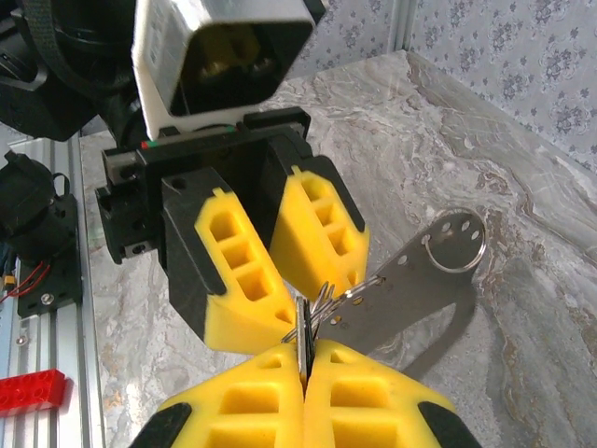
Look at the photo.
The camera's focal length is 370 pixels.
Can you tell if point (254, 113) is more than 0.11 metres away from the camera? yes
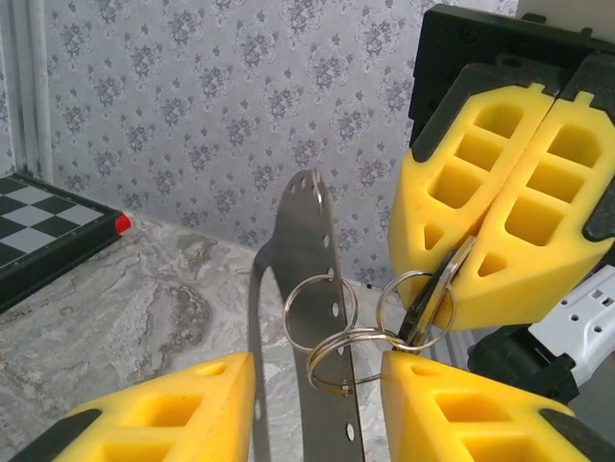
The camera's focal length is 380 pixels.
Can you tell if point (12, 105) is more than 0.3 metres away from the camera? yes
